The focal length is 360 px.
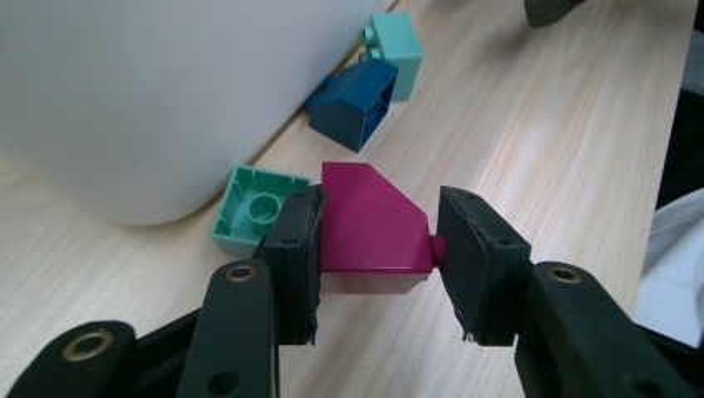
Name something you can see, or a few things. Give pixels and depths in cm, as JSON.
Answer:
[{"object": "magenta sloped brick", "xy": [371, 224], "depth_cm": 9.9}, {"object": "dark blue brick", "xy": [357, 100], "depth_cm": 15.3}, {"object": "light teal brick", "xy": [402, 55], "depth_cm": 16.7}]

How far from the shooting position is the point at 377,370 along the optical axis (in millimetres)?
135

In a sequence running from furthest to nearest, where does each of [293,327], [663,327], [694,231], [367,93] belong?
[694,231] > [663,327] > [367,93] > [293,327]

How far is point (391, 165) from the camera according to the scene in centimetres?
17.7

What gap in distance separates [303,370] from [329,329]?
18 millimetres

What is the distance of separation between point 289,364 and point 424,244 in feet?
0.249

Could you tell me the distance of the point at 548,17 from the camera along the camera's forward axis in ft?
0.581

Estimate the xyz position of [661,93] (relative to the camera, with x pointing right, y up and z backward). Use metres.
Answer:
(0.187, 0.064, -0.216)

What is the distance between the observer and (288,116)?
167 millimetres

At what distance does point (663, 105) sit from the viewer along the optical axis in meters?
0.212

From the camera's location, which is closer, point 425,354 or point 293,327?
point 293,327

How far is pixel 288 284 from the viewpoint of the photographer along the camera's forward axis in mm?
75

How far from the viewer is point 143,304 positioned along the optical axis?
0.139 metres

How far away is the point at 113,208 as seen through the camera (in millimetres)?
124

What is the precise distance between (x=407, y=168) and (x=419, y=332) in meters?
0.076

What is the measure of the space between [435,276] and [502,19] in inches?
7.22

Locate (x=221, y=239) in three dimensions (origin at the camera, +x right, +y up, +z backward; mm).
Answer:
(-47, -14, -129)

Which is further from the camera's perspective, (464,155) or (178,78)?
(464,155)
